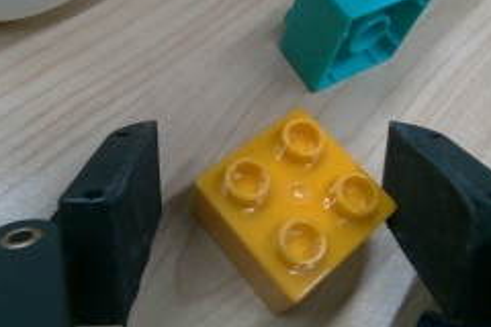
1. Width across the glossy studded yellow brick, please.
1.4 in.
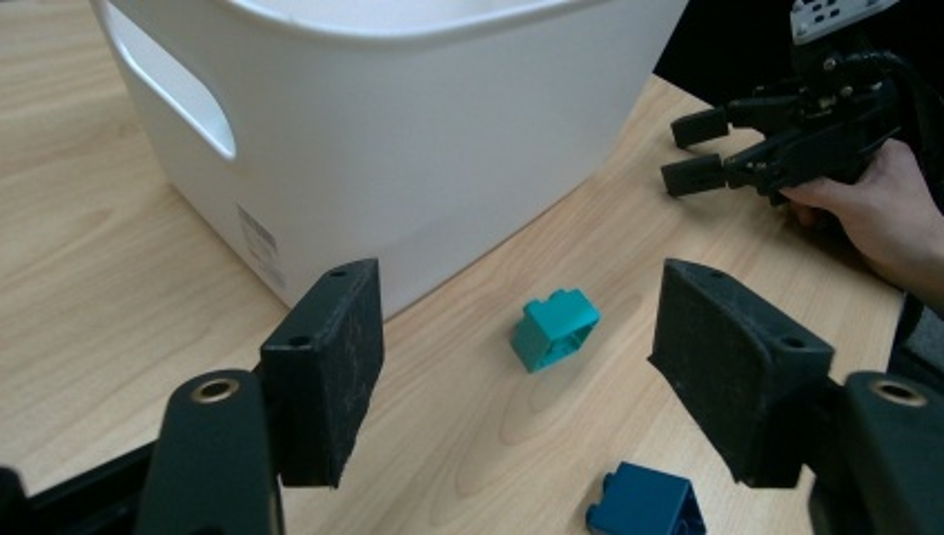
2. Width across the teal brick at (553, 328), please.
1.7 in.
